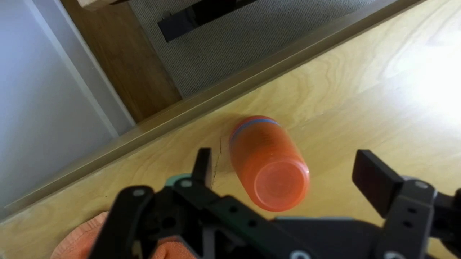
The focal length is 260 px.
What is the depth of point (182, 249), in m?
0.34
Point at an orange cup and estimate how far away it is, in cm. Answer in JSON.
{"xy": [270, 169], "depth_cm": 22.8}
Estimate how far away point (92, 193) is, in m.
0.35
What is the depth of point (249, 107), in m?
0.33
